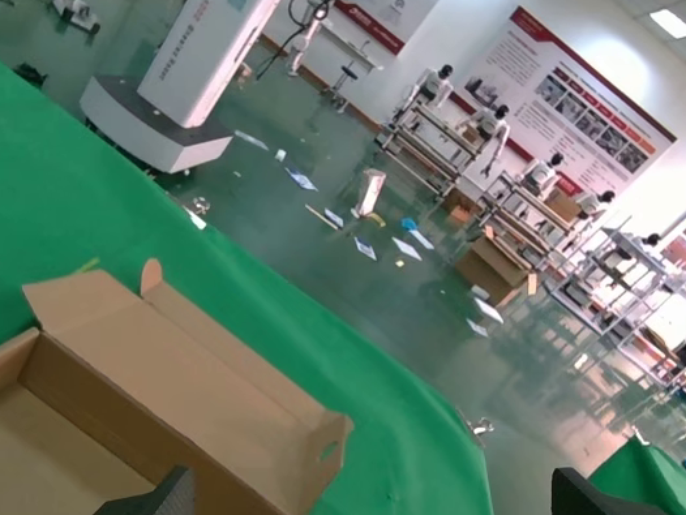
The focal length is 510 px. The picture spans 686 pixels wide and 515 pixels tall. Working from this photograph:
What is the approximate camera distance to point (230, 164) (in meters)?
3.17

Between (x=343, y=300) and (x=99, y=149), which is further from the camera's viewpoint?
(x=343, y=300)

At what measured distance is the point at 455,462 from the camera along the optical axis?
66.4 centimetres

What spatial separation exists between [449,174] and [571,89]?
209.2 cm

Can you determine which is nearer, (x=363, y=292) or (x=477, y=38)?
(x=363, y=292)

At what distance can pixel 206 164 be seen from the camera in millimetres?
2922

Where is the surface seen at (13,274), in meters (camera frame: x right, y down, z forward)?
(-0.294, 0.015, 0.446)

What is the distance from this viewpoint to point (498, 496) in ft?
7.10

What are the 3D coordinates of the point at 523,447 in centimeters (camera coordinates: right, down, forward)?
(95.3, 100.7, 269.0)

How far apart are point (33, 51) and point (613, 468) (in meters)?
3.23

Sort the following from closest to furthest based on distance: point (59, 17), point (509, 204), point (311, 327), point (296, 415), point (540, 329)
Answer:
point (296, 415) → point (311, 327) → point (59, 17) → point (540, 329) → point (509, 204)

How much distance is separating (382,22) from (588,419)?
5.74 m

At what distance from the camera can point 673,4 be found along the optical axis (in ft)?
20.34

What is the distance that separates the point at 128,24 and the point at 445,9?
4503mm

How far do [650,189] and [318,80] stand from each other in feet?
16.11

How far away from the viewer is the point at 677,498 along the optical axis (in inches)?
47.67

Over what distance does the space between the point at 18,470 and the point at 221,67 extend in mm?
2176

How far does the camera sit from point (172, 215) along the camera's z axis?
69.0cm

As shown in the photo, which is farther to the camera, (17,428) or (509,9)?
(509,9)

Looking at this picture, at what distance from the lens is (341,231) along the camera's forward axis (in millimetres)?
3497

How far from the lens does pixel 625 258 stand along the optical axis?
6921 mm

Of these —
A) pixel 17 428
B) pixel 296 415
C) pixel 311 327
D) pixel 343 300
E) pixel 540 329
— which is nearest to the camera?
pixel 17 428

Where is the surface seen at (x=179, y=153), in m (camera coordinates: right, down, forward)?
(-0.699, -0.445, 2.171)
